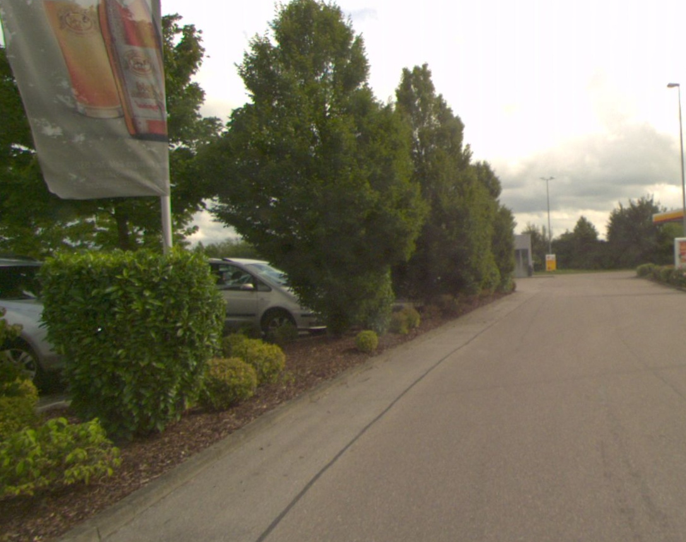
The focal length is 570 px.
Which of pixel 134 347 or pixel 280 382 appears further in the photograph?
pixel 280 382

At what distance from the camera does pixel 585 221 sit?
234ft

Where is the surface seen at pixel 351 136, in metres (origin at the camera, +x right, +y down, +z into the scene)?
(0.23, -2.08, 9.30)

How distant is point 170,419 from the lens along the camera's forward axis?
5325 mm

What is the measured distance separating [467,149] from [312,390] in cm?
1033

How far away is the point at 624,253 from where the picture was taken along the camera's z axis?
228 ft

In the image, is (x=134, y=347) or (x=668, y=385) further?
(x=668, y=385)

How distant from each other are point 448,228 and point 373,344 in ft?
19.5

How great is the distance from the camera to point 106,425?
16.8 ft

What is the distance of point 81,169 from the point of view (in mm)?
7058

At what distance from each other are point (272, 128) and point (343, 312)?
3.17 m

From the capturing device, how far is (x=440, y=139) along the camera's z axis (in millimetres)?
15709

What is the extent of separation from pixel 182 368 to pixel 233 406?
938 mm

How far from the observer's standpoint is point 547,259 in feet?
240

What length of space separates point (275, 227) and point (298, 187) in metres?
0.70

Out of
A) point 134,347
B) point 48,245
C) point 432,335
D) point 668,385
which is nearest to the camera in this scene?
point 134,347

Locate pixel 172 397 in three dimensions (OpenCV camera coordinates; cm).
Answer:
(-124, 101, 523)

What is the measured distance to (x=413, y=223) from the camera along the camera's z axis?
9.76 metres

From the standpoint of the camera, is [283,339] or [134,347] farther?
[283,339]

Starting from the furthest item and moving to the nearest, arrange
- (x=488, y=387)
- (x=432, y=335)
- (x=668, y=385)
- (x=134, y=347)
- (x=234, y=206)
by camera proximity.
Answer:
(x=432, y=335) → (x=234, y=206) → (x=488, y=387) → (x=668, y=385) → (x=134, y=347)

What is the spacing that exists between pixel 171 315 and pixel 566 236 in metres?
75.3

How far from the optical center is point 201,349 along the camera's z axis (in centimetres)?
544

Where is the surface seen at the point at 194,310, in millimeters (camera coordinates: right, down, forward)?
(-1117, 329, 5353)
